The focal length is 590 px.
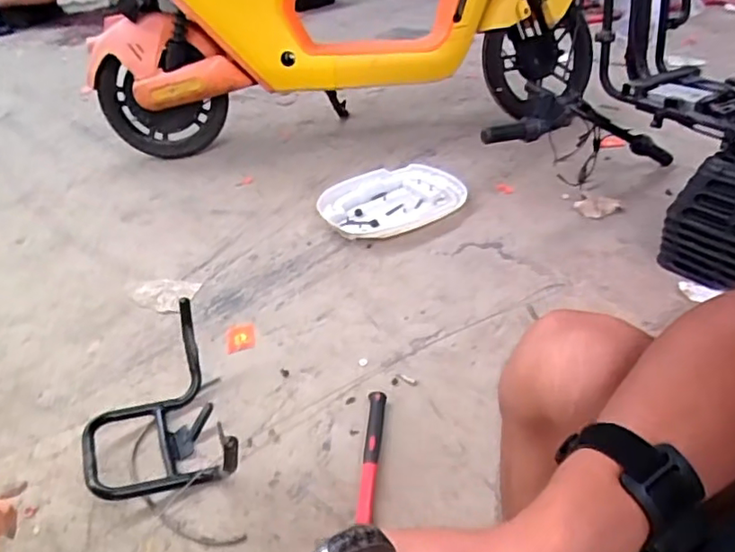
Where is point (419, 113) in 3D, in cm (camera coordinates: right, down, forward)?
(16.9, -53.2, 194.6)

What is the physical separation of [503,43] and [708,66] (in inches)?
36.64

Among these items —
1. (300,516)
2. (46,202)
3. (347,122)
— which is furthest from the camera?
(347,122)

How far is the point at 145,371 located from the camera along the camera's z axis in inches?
41.95

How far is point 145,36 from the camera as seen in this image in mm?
1596

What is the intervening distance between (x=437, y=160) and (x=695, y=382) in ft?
4.486

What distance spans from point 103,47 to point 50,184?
1.393 ft

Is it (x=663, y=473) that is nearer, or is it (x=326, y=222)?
(x=663, y=473)

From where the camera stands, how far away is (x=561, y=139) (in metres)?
1.600

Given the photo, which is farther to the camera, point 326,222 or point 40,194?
point 40,194

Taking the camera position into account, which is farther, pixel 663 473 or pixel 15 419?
pixel 15 419

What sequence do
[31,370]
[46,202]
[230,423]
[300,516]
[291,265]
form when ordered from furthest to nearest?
[46,202]
[291,265]
[31,370]
[230,423]
[300,516]

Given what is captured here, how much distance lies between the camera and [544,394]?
15.74 inches

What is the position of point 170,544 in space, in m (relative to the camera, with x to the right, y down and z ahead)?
(-0.264, 0.360, 0.796)

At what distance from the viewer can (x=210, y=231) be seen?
1.426m

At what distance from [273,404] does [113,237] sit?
2.306 ft

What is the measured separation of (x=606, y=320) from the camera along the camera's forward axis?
16.34 inches

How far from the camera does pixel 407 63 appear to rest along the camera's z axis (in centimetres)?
163.0

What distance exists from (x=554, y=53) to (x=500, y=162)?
41.3cm

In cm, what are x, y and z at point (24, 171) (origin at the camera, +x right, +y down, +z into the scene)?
(-103.5, -31.6, 179.2)

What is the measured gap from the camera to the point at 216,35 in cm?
156.8

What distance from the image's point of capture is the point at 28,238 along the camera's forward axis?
1.483m

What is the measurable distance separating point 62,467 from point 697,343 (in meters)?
0.908
